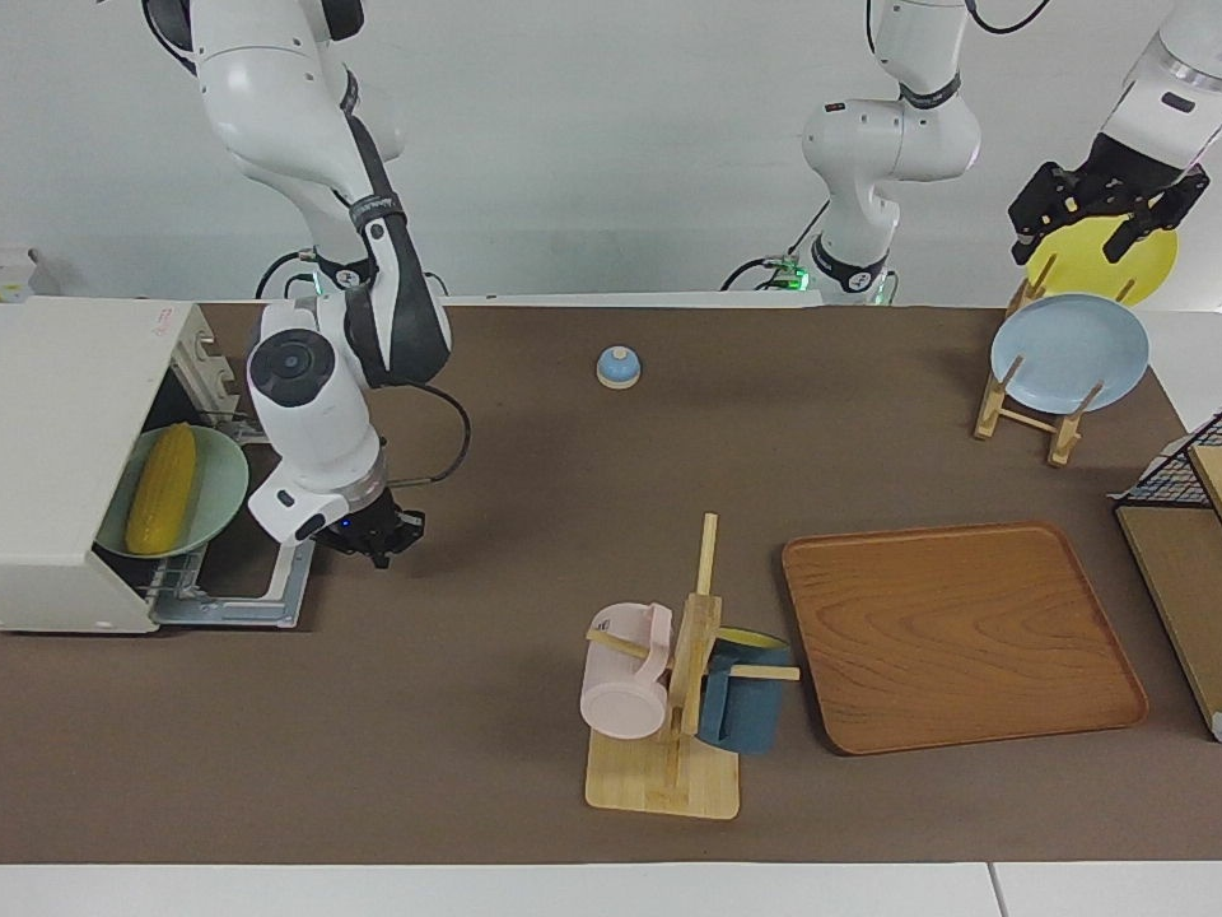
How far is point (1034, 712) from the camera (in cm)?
87.7
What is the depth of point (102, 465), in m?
0.81
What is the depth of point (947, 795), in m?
0.82
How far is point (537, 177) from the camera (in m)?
1.76
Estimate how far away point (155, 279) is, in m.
1.94
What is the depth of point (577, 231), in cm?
189.0
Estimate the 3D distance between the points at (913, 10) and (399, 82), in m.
1.00
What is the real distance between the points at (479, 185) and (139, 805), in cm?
138.4
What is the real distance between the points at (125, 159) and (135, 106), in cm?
14.2
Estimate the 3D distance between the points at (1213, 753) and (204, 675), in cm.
112.7
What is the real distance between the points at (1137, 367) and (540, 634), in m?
0.85
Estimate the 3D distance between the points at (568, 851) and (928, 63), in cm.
105.6
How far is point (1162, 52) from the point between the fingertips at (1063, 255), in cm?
21.1
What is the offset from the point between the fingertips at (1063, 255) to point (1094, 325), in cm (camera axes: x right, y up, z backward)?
20.5, -2.0, -27.8
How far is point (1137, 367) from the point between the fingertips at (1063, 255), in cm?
39.1
